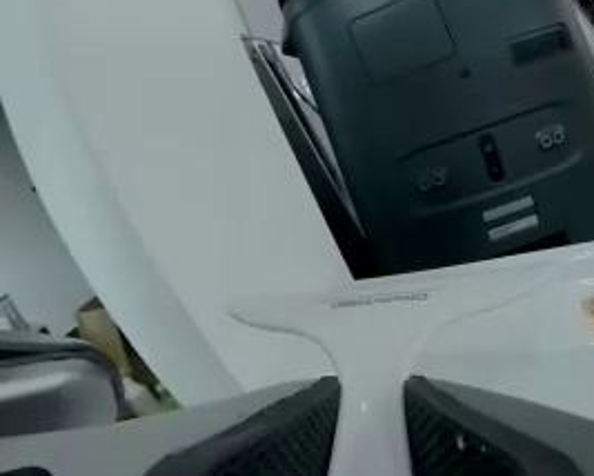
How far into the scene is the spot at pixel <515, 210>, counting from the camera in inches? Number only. 20.6
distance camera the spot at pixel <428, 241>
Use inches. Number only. 23.9
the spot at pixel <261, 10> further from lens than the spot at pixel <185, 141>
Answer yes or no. yes
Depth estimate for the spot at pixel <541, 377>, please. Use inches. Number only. 8.6
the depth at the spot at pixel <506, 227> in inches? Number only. 21.3
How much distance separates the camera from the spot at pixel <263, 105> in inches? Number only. 16.5
